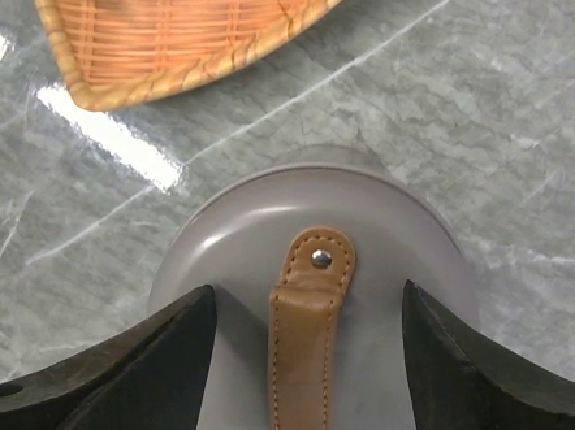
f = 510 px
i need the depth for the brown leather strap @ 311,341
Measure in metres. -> That's 0.139 m.
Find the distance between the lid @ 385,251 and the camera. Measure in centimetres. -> Its depth is about 14.4 cm.
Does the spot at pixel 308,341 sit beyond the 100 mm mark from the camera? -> Yep
